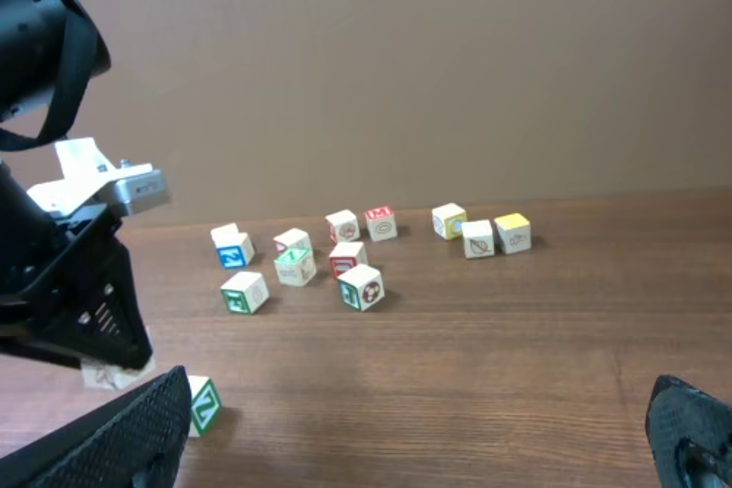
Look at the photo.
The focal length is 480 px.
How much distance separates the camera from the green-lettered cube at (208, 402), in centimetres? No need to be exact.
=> 34
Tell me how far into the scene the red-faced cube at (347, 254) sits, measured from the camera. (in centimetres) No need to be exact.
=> 49
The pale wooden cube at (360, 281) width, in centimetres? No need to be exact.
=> 4
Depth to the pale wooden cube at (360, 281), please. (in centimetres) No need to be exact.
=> 44
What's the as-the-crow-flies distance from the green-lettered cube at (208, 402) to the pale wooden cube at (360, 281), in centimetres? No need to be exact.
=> 16
